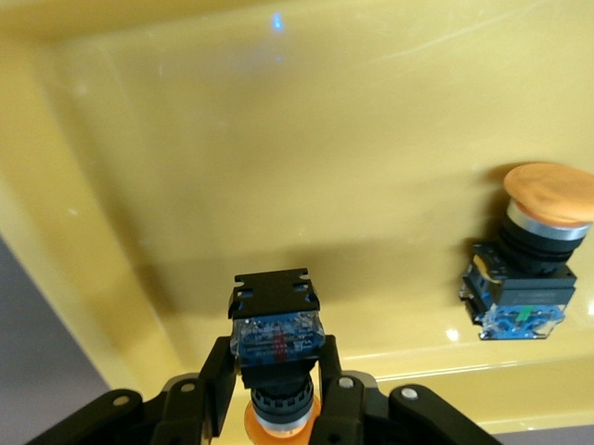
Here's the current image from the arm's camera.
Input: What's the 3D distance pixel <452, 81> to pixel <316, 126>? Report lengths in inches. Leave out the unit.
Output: 2.2
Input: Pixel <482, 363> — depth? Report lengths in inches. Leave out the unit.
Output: 9.0
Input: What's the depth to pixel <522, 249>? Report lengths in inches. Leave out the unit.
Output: 6.1
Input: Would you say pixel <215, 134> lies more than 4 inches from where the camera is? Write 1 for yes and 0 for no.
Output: 1
